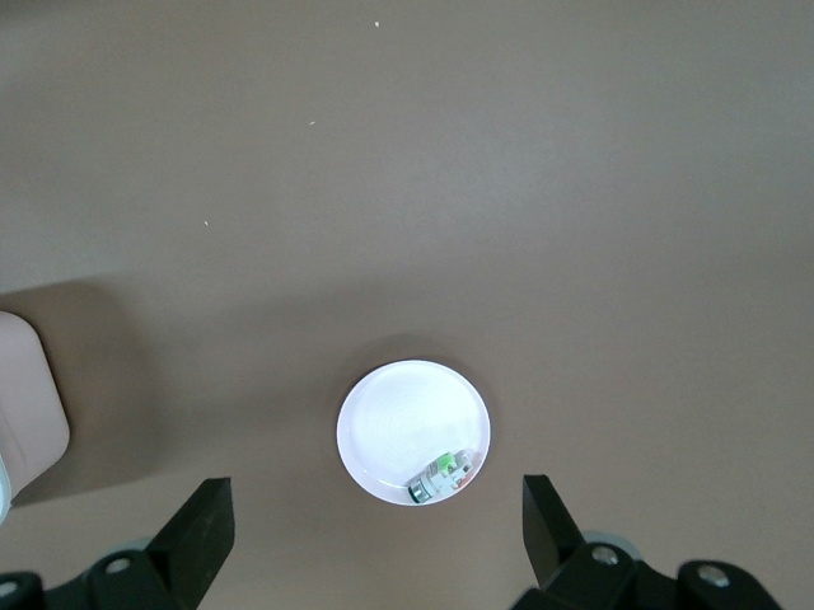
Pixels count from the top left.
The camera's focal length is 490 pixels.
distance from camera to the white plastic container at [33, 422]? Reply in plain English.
Close to 523 millimeters.
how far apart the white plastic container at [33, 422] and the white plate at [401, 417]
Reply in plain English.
About 402 millimeters, straight-line.
